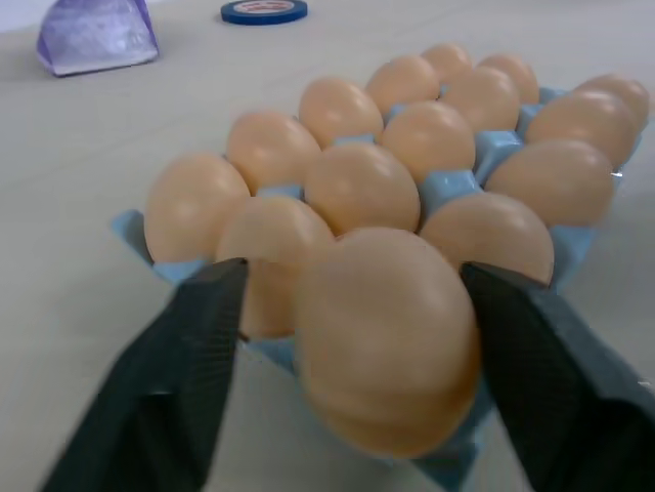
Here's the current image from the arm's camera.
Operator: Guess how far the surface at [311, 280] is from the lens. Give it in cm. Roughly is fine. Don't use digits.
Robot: Nine centimetres.
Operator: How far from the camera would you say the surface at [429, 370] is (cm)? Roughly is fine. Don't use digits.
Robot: Seven centimetres.
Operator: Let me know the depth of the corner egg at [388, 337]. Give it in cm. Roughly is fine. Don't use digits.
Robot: Seven centimetres.
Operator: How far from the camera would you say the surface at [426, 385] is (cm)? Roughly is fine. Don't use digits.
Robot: Seven centimetres.
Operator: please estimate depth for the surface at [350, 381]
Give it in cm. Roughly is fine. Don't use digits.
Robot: Eight centimetres.
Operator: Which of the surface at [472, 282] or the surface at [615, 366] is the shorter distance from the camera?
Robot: The surface at [615, 366].
